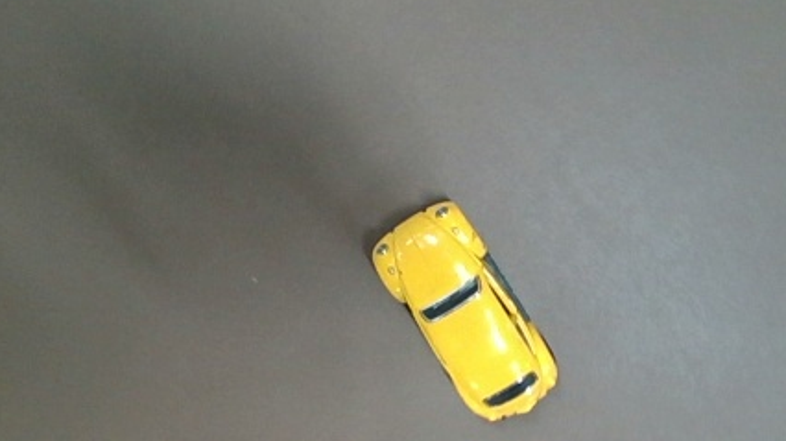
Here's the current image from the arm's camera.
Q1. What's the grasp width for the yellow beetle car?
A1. 0.041 meters

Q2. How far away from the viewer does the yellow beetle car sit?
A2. Maybe 0.292 meters.

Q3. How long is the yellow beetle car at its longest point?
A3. Estimated 0.098 meters.

